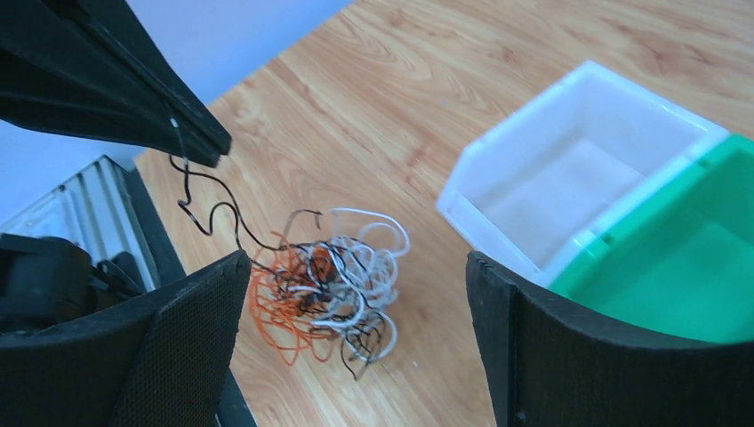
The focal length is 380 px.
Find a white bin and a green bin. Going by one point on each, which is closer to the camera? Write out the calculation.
White bin: at (574, 159), depth ~ 37.4 cm
Green bin: at (661, 275), depth ~ 30.3 cm
Compare the depths: 30.3 < 37.4
Closer to the camera: green bin
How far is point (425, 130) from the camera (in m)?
0.445
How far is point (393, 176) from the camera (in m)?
0.424
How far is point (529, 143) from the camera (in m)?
0.353
